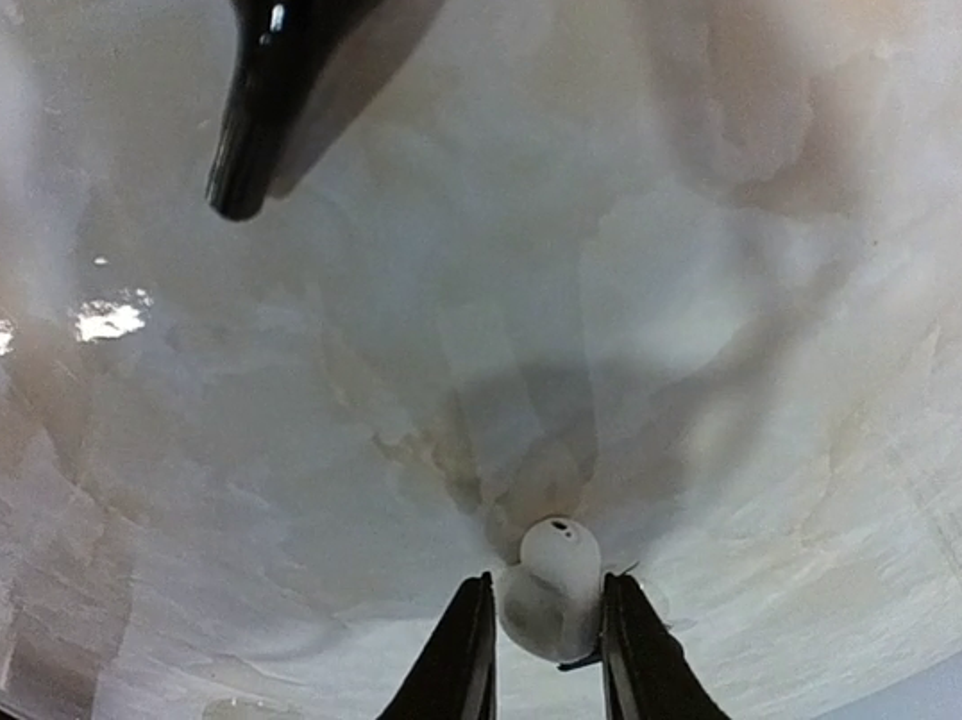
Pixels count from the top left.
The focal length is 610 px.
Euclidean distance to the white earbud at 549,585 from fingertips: 0.8 cm
